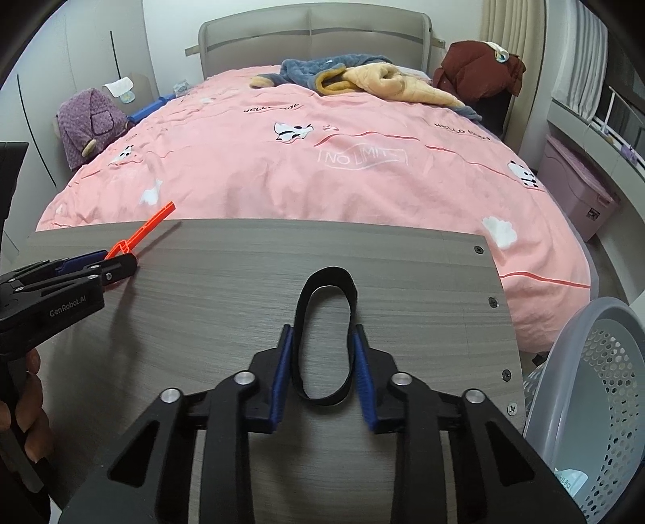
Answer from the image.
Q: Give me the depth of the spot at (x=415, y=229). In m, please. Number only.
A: 0.177
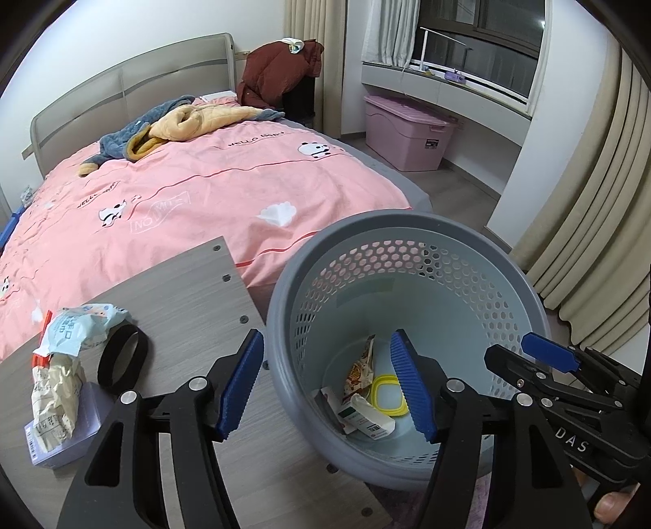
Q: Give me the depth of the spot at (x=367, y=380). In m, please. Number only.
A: 0.374
